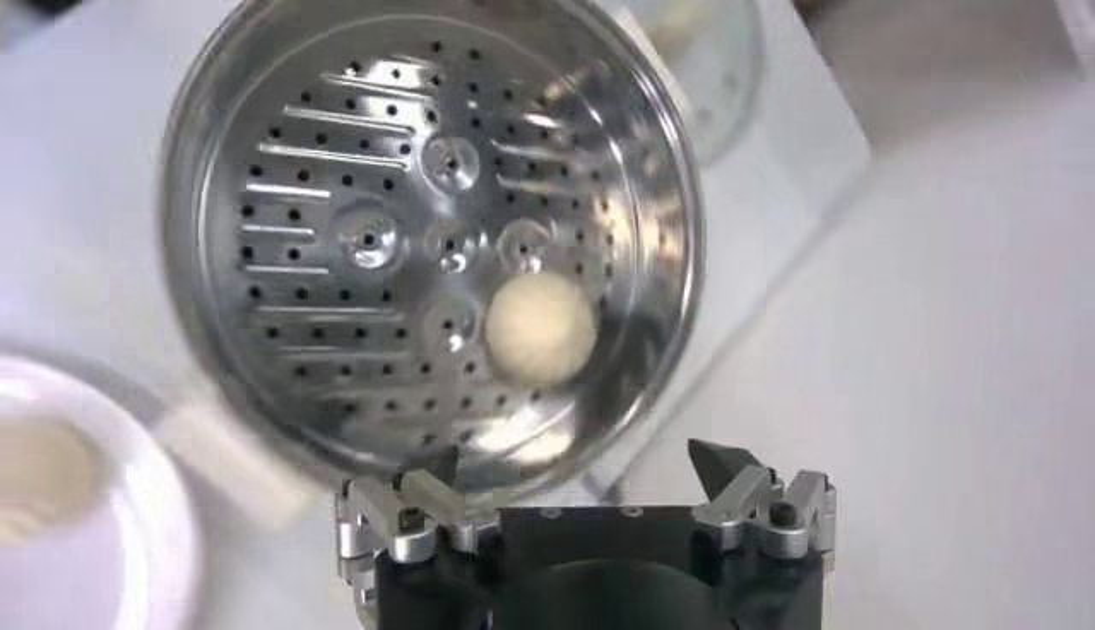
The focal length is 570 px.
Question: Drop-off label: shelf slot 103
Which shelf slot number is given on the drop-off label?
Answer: Slot 103

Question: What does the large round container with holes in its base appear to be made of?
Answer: Shiny metal

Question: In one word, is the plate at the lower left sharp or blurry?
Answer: Blurry

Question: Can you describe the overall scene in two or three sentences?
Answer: A round, shiny pan with a perforated base sits on a pale surface, holding one smooth, cream-coloured ball. A white plate with something beige on it is partly visible at the lower left, and a clear round dish is at the upper right. The open jaws of a black and silver gripper reach in from the bottom edge.

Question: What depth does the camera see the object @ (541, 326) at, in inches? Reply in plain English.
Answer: The object @ (541, 326) sits about 14.1 inches away.

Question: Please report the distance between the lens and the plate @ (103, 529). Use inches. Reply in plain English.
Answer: Roughly 16.1 inches from the viewpoint.

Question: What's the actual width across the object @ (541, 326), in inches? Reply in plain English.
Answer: My estimate is 3.0 inches.

